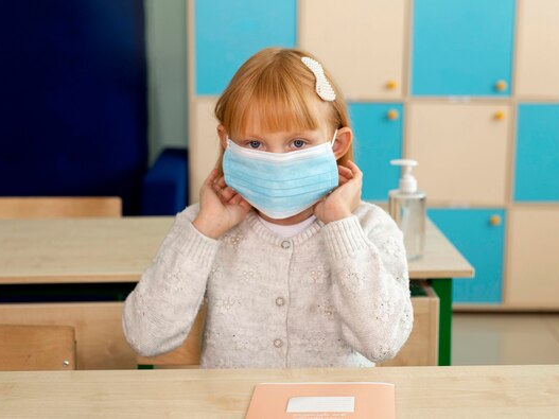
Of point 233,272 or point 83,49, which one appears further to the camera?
point 83,49

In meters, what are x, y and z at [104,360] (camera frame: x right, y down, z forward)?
(-0.42, 0.36, 2.13)

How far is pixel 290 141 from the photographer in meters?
1.54

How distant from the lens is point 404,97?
12.0 ft

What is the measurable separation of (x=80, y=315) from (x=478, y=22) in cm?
218

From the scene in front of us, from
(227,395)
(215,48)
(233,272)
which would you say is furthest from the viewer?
(215,48)

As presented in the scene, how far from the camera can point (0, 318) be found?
6.94 ft

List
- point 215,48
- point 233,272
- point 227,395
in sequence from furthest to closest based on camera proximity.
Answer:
point 215,48 > point 233,272 > point 227,395

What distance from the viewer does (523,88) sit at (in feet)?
11.9

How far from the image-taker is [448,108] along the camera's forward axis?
144 inches

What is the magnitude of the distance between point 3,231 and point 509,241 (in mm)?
2165

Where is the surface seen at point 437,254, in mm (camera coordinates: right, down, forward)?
(393, 111, 2226)

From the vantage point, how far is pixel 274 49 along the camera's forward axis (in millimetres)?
1638

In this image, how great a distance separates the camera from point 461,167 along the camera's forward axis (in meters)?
3.70

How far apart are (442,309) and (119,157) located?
2.11 m

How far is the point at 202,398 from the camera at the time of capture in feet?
4.13

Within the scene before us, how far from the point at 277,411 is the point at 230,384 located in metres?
0.11

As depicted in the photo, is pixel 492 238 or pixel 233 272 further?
pixel 492 238

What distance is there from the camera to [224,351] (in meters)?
1.61

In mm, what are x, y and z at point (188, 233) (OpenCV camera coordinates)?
(-161, 43, 1577)

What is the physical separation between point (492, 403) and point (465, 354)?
85.3 inches

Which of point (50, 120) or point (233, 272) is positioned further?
point (50, 120)

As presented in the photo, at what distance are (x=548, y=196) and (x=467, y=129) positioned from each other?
1.46 ft
